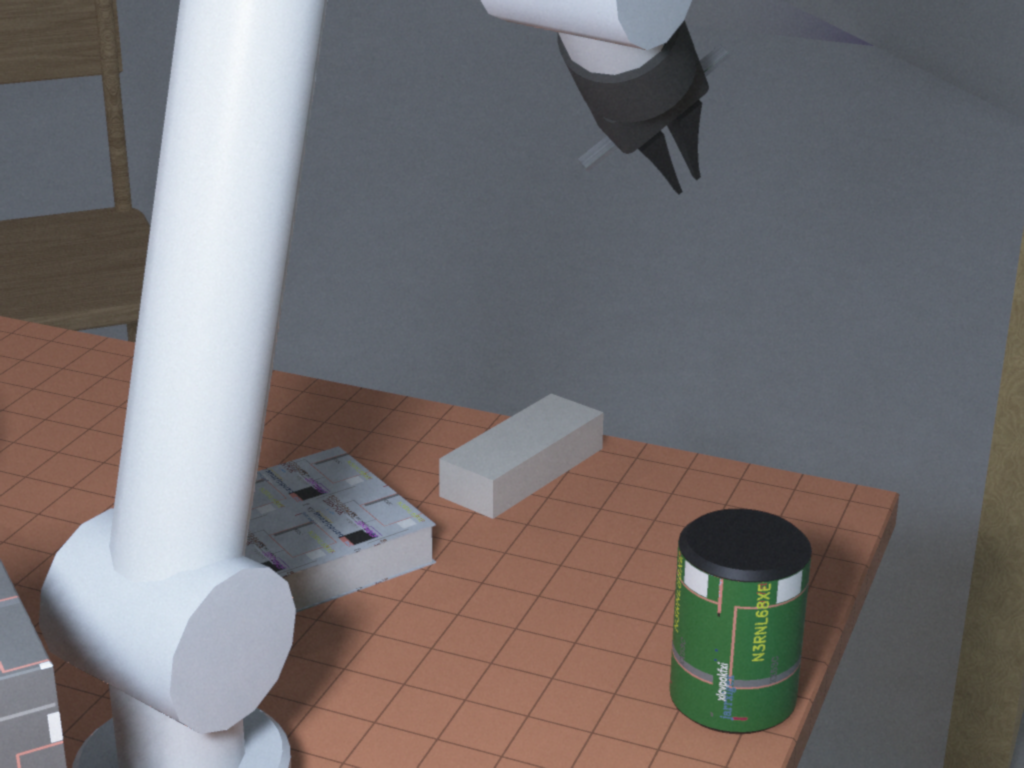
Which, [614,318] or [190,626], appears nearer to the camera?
[190,626]

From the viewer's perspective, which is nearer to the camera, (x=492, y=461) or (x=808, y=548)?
(x=808, y=548)

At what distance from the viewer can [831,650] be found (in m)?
1.070

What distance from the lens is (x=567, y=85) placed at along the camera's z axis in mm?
5104

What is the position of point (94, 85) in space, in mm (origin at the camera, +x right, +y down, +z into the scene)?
(-1208, -864, 5066)

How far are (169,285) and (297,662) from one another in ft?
1.059

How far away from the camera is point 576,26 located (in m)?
0.935

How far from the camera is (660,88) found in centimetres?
101.9

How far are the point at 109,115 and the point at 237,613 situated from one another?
2.112 meters

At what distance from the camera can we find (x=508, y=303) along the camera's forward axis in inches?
145.93

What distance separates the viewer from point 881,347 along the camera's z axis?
352.7cm

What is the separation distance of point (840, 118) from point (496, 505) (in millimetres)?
3848

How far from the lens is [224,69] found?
78.6 cm

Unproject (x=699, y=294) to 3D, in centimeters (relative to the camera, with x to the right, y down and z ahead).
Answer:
(40.2, -19.2, 375.7)

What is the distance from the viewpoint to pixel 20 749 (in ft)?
2.286

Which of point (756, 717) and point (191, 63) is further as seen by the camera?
point (756, 717)

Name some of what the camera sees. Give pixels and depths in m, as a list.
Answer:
- block (520, 455): 1.222 m

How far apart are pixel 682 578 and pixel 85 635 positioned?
1.068 ft
